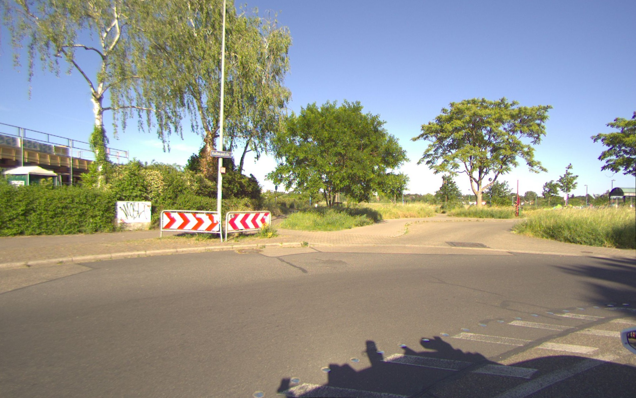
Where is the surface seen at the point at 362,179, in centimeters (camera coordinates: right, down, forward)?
(212, -103, 1622)

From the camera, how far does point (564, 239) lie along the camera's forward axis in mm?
13997

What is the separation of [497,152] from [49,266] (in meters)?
37.8

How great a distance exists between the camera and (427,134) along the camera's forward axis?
36527 millimetres

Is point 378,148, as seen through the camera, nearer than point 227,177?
Yes

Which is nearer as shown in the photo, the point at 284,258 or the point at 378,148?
the point at 284,258

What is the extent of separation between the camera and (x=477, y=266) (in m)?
7.30

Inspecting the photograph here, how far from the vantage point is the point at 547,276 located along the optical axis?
6595mm

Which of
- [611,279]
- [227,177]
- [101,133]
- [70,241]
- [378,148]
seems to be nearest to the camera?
[611,279]

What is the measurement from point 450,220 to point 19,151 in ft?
90.0

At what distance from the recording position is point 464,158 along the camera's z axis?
101ft

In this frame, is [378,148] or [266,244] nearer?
[266,244]

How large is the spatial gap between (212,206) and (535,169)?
29805 millimetres

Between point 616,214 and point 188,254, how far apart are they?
17.0 m

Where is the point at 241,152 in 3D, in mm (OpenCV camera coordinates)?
(-5982, -3582, 24913)

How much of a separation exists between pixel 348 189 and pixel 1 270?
13.2m

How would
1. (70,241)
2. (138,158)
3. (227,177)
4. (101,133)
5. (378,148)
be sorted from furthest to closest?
(227,177), (378,148), (138,158), (101,133), (70,241)

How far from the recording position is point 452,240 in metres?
12.1

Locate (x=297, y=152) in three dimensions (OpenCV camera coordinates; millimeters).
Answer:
(-1087, -2231, 15337)

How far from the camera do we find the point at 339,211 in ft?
55.2

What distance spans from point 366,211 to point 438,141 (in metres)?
21.2

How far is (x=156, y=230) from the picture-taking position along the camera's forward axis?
470 inches

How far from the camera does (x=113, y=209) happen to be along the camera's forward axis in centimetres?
1238
